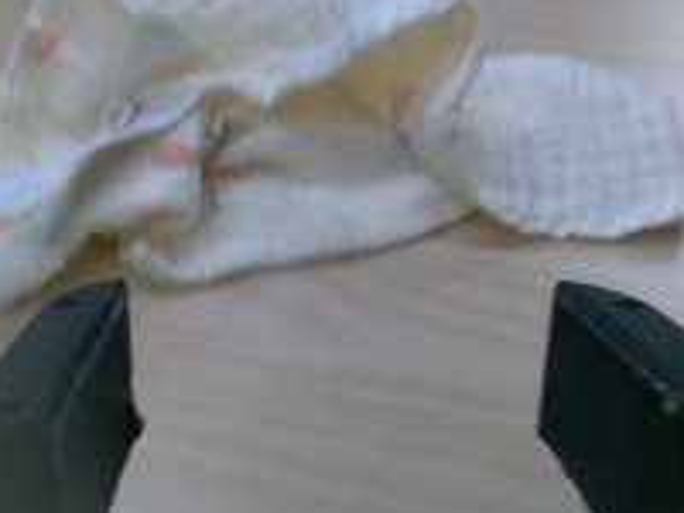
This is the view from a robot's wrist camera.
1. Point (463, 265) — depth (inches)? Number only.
8.9
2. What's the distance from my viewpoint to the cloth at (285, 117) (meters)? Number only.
0.267
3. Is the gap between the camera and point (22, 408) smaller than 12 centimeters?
Yes.
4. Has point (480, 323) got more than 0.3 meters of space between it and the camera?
No.
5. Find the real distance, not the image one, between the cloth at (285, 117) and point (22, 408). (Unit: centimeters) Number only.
21.0
